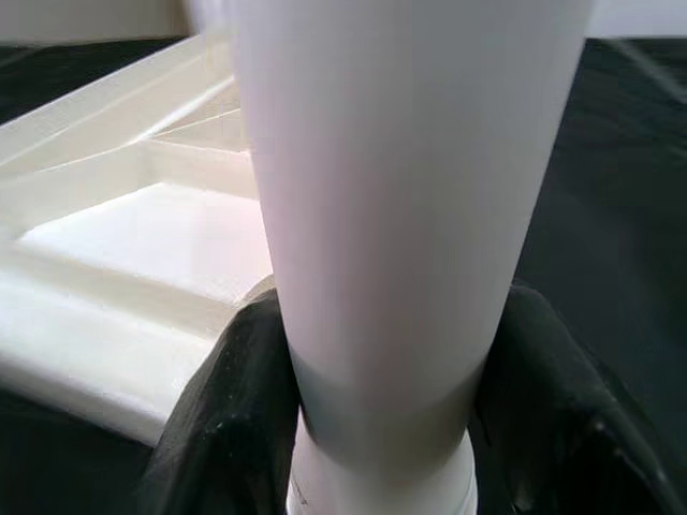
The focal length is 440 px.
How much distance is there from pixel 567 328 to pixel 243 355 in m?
0.05

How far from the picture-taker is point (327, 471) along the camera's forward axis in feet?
0.26

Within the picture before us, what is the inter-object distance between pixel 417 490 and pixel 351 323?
0.04 metres

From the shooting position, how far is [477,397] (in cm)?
7.3

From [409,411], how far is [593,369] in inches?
1.03

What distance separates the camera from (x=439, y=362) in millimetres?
60

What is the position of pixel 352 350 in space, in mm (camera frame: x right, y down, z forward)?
(1, 13, 58)

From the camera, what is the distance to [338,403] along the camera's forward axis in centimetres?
6.5

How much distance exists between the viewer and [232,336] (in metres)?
0.07

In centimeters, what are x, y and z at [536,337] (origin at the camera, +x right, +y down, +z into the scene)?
(2.8, 1.2, 6.3)

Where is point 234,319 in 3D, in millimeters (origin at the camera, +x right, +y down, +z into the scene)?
(-18, 11, 73)

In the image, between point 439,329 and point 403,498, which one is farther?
point 403,498

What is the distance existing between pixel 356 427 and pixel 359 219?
36 millimetres

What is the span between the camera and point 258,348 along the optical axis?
0.211 feet

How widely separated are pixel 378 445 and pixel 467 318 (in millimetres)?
28

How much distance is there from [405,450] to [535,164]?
49mm

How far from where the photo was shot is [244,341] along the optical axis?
0.216 ft

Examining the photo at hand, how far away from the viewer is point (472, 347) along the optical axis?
6.1cm

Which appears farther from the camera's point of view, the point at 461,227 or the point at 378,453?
the point at 378,453

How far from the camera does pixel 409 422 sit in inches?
2.63
